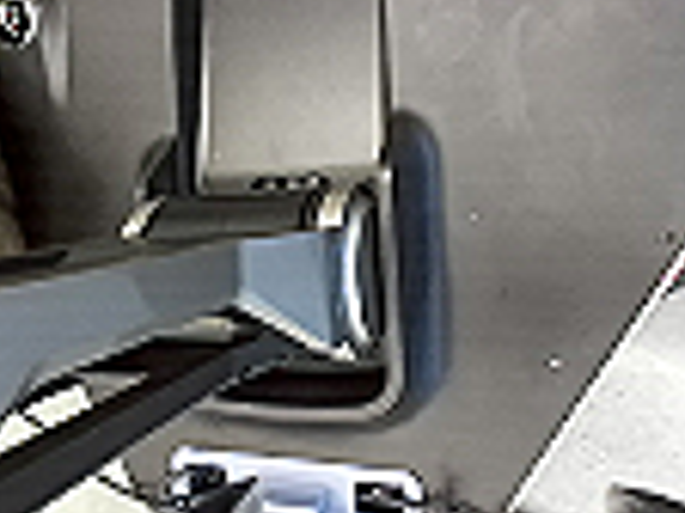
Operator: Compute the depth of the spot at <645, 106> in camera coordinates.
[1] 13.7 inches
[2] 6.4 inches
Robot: 1
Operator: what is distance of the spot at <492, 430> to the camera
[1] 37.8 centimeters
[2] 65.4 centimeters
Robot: 1
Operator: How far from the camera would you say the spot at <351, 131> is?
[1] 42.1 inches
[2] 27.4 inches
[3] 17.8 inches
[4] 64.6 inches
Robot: 3
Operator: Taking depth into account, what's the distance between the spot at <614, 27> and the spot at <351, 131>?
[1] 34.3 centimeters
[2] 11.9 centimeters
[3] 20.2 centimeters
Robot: 3
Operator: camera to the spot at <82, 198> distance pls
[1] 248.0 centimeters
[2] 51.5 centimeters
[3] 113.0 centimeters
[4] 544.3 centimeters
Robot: 2
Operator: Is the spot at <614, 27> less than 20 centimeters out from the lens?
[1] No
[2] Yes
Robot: 1
